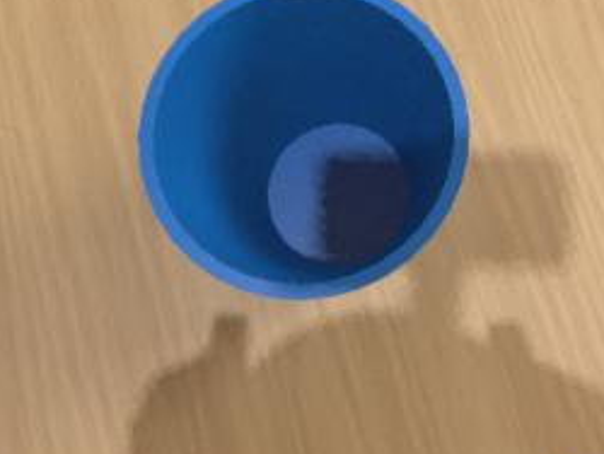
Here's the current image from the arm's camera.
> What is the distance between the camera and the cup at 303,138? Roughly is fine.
About 25 cm from the camera.
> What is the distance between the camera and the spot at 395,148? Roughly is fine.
About 24 cm from the camera.
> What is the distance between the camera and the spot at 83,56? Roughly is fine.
About 27 cm from the camera.
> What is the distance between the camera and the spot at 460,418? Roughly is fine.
About 24 cm from the camera.
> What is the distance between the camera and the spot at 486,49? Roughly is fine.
About 25 cm from the camera.
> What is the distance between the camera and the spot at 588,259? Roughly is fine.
About 24 cm from the camera.
